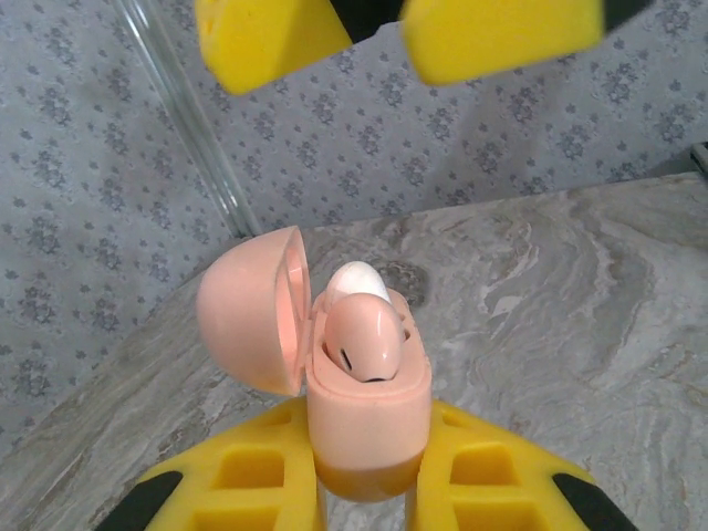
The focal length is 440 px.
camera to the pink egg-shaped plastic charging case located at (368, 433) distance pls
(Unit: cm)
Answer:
about 6.2 centimetres
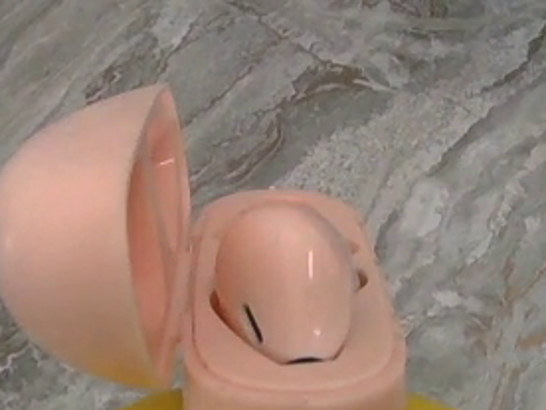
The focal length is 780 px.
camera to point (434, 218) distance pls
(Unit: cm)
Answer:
about 26.4 centimetres
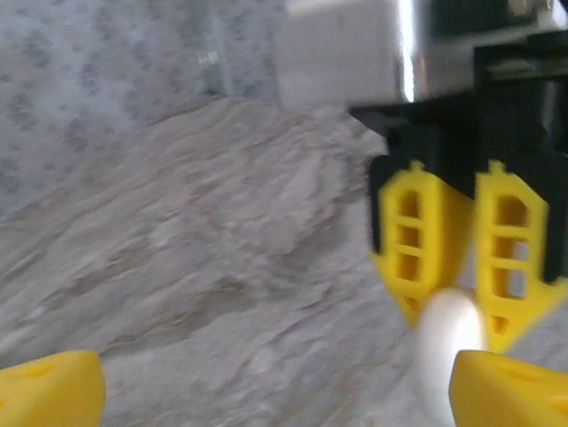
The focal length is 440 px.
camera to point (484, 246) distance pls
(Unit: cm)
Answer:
about 14.3 centimetres
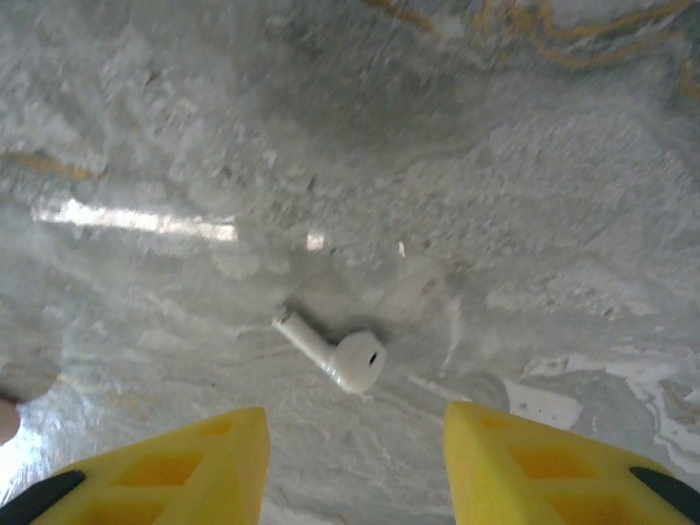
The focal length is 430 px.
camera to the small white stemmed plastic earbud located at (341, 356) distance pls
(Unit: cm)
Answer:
about 11.6 centimetres
